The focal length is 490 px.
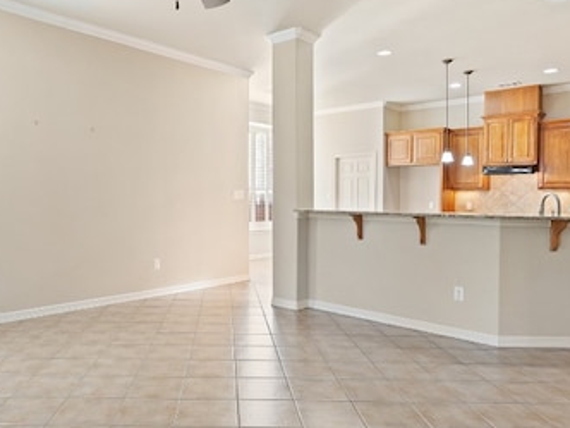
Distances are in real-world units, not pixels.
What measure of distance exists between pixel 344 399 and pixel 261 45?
13.0ft

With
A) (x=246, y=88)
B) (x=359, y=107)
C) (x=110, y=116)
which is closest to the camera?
(x=110, y=116)

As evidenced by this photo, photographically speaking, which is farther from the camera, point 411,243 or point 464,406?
point 411,243

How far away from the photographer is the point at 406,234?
15.0 ft

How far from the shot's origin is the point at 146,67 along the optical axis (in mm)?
5273

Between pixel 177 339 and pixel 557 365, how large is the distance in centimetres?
272

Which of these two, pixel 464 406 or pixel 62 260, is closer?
pixel 464 406

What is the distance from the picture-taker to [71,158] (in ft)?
15.1

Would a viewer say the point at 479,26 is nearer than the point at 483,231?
No

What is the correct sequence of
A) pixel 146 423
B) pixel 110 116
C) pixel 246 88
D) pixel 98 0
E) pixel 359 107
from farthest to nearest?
pixel 359 107 → pixel 246 88 → pixel 110 116 → pixel 98 0 → pixel 146 423

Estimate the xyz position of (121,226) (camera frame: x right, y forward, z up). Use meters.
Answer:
(-1.79, 5.07, -0.13)

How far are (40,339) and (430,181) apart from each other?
7009mm

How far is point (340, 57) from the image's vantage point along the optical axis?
19.7 feet

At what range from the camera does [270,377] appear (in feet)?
10.3

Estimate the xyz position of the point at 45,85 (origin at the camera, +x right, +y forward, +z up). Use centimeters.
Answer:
(-229, 434, 123)

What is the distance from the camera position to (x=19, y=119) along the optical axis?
4.16 meters

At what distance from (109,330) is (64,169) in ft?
5.47

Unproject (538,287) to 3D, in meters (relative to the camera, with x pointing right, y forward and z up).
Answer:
(1.93, 4.10, -0.57)

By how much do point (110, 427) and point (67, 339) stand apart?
5.37 ft

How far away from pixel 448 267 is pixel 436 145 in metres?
4.63

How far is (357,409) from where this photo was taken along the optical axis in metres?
2.71

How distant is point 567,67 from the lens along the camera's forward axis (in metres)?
6.74

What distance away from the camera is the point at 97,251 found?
4847 mm
